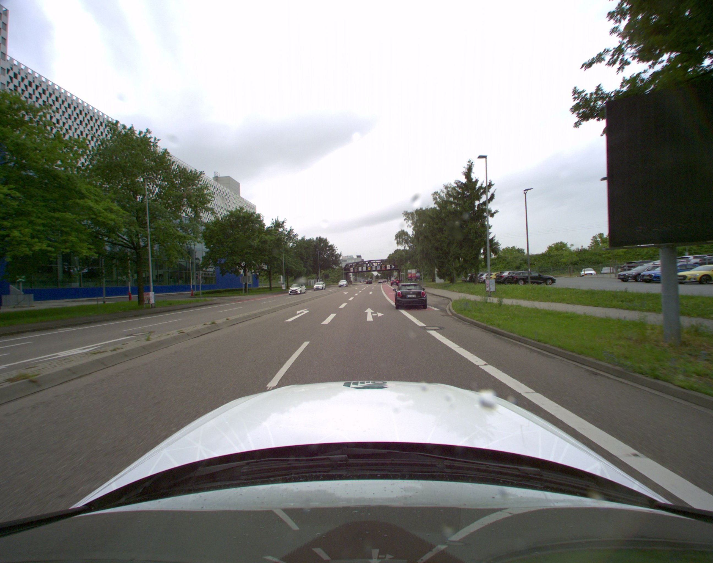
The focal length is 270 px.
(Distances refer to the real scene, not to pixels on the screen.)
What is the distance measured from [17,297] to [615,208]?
42.7m

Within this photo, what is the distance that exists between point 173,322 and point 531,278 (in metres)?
25.6

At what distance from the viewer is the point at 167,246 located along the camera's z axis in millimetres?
22841

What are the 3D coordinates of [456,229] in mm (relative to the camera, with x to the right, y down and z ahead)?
(10429, -5434, 29224)

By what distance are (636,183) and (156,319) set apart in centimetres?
1875

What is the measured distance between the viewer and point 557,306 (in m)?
12.0

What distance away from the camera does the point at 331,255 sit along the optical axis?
79.9m

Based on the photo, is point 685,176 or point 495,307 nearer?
point 685,176

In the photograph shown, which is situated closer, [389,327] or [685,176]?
[685,176]

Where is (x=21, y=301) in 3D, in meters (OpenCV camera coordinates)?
(-32.57, 2.05, 25.58)

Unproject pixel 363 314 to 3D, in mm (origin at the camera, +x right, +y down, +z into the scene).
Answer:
(109, 1555, 12011)

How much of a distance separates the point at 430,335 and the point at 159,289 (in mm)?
61061

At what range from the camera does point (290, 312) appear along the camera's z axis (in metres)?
13.6

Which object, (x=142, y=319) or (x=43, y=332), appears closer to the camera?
(x=43, y=332)

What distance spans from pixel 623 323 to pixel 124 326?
58.5 feet

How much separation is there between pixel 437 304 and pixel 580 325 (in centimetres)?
921

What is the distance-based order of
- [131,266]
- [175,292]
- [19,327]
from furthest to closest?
1. [175,292]
2. [131,266]
3. [19,327]

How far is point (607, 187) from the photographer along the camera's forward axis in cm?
495

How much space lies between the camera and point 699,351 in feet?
15.0

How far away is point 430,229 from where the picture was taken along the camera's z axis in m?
36.9

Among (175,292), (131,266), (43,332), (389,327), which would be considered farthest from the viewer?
(175,292)

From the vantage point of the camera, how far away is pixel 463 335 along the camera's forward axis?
7.23 meters

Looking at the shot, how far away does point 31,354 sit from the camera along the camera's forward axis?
6612 mm
